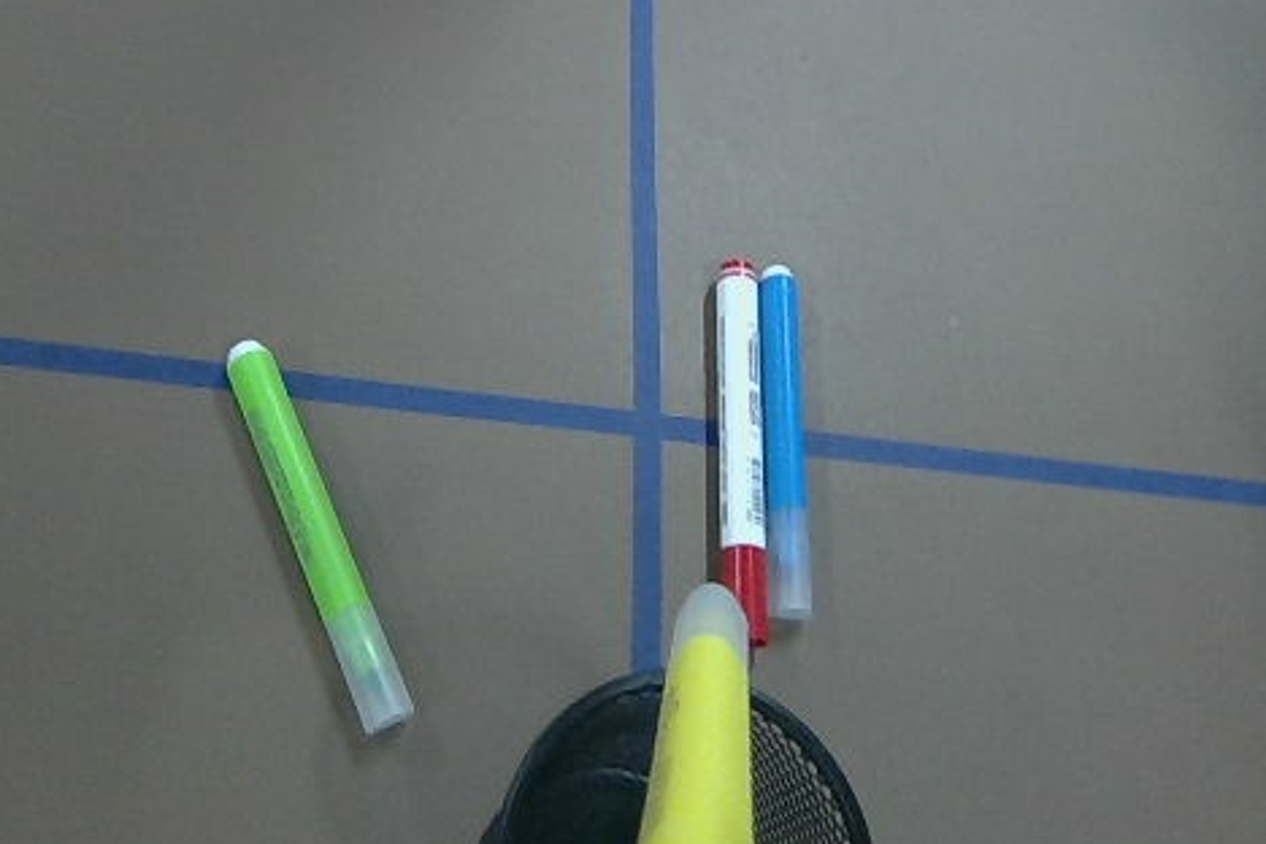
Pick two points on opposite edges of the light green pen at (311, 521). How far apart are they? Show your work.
Physical size ≈ 13.5 cm
Opposite edges: (242, 342), (391, 725)
Size in the image = √((391 − 242)² + (725 − 342)²) = 411 px
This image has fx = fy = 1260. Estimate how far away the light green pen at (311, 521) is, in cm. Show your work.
Distance from the camera = focal length × physical size ÷ size in the image = 1260 × 13.5 ÷ 411 = 41.4 cm
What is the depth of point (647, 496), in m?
0.444
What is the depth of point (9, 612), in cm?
38.4
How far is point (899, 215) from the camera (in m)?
0.534
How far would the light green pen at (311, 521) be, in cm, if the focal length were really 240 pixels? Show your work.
Distance from the camera = focal length × physical size ÷ size in the image = 240 × 13.5 ÷ 411 = 7.9 cm
